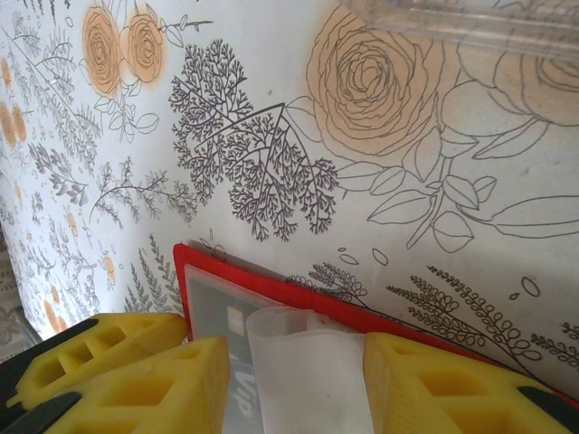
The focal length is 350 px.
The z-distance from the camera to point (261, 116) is 11.2 cm.
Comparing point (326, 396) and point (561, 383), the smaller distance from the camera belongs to point (561, 383).
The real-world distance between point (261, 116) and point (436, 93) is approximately 5.4 cm.
